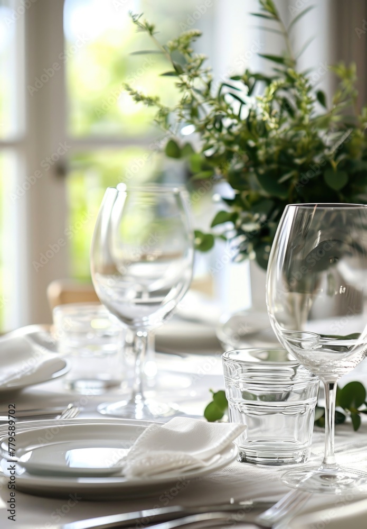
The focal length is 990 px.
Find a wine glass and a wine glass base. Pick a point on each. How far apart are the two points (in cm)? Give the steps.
Wine glass: at (141, 271), depth: about 100.8 cm
Wine glass base: at (139, 409), depth: about 92.6 cm
Gap across the image: about 13.0 cm
Depth gap = 100.8 - 92.6 = 8.2 cm
Total distance = sqrt(gap across the image^2 + depth gap^2) = sqrt(13.0^2 + 8.2^2) = 15.4 cm
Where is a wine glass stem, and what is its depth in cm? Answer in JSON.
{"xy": [330, 425], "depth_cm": 74.4}
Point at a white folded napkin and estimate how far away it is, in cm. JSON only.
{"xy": [178, 446], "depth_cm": 74.1}
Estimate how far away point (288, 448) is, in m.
0.789
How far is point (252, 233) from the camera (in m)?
1.112
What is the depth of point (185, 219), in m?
0.993
